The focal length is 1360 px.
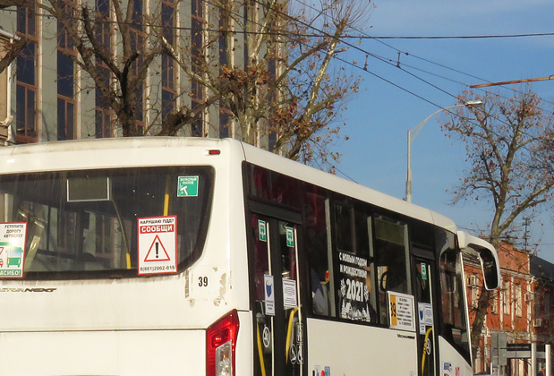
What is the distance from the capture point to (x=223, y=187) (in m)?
10.2

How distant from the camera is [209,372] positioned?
9.82 meters

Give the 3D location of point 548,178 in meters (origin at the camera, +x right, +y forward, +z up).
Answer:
(11.45, 58.04, 0.39)

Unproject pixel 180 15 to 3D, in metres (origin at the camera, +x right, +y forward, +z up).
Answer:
(-3.95, 55.67, 7.04)

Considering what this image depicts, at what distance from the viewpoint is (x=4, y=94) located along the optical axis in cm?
4191

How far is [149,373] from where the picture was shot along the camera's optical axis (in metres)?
9.91

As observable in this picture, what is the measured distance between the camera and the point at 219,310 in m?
9.87

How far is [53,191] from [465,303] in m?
6.78

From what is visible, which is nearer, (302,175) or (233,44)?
(302,175)

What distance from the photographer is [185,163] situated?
10311 millimetres

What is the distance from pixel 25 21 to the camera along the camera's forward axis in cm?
4547

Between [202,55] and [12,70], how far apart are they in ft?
28.0

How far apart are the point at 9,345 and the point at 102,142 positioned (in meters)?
1.73

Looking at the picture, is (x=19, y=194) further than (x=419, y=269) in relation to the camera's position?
No

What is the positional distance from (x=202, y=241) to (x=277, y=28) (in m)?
28.2

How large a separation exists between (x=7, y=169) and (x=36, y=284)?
1.03m

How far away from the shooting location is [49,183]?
34.9 feet

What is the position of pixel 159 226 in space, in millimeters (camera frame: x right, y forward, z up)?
(-879, 10162, -291)

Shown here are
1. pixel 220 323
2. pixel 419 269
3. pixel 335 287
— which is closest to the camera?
pixel 220 323

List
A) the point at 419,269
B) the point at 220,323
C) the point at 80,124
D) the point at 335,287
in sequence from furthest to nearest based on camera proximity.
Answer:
the point at 80,124 → the point at 419,269 → the point at 335,287 → the point at 220,323

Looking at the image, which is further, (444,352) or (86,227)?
(444,352)

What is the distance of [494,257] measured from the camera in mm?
16770

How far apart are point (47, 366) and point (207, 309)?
134 centimetres
